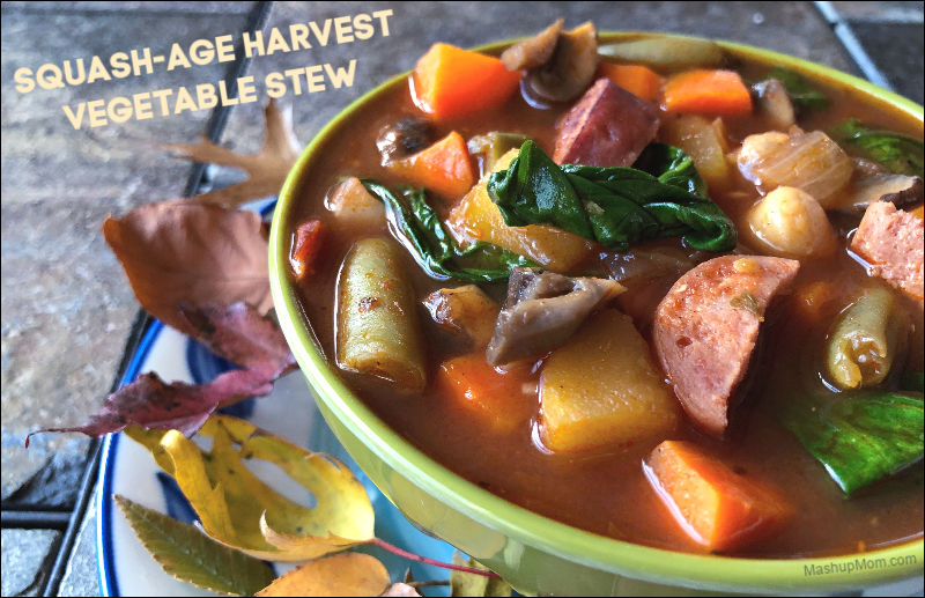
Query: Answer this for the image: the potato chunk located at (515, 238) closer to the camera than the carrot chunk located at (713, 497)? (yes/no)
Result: no
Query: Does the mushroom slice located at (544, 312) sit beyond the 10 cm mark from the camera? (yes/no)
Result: yes
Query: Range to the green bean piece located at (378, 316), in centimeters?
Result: 19.5
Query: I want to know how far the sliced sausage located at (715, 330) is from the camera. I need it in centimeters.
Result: 18.5
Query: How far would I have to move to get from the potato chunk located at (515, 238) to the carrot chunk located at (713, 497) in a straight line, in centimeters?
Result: 5.5
